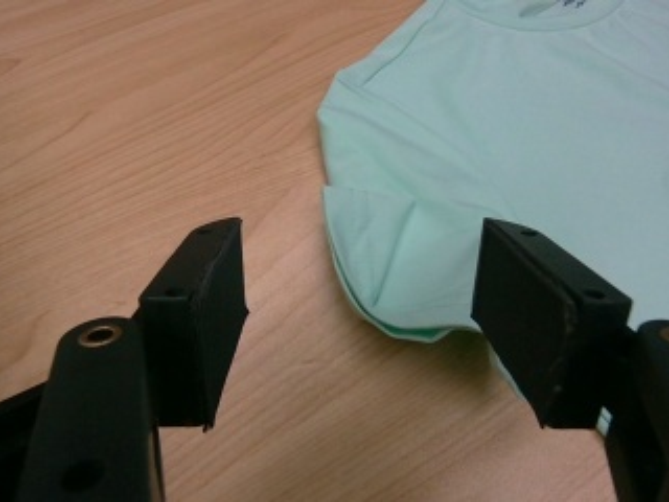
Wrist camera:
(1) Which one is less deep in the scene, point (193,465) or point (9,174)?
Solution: Point (193,465)
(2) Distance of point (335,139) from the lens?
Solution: 21.3 cm
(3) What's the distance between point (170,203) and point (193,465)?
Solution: 10.6 cm
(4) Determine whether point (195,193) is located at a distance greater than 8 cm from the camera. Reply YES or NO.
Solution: YES
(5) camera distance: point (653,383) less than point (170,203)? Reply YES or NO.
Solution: YES
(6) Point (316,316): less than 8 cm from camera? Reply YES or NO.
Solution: NO
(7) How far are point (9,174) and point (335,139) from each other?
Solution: 15.0 cm
